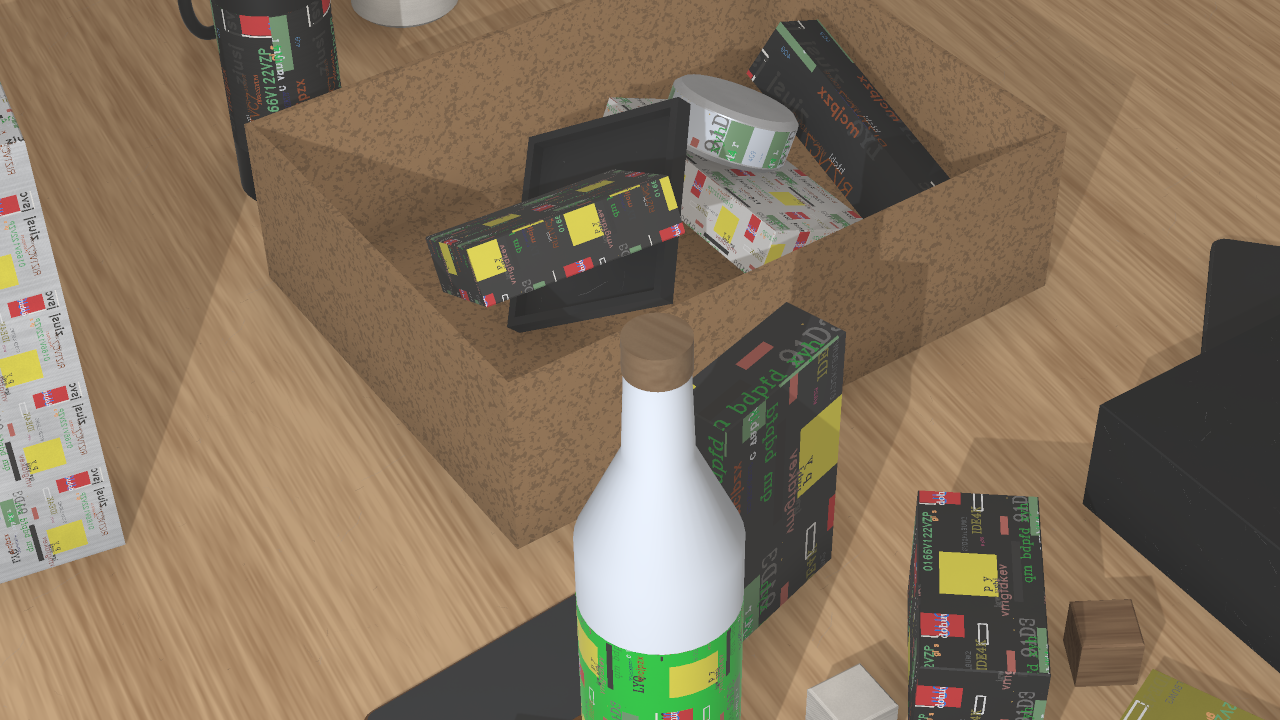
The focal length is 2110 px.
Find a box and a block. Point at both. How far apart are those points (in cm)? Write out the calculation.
Box: pixel (977, 609), depth ≈ 103.7 cm
Block: pixel (1103, 643), depth ≈ 108.0 cm
Difference across the image ≈ 7.5 cm
Depth difference = 108.0 − 103.7 = 4.3 cm
Straight-line distance = √(difference across the image² + depth difference²) = √(7.5² + 4.3²) = 8.6 cm
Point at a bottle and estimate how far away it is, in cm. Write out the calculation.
Position in the image: (659, 552)
Opposite edges: (578, 516), (740, 516)
Apparent size = 740 − 578 = 162 px
Actual size ≈ 7.1 cm
Distance from the camera = focal length × actual size ÷ apparent size = 2110 × 7.1 ÷ 162 = 92.5 cm
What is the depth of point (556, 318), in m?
1.285
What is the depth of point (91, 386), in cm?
129.0
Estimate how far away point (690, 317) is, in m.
1.159
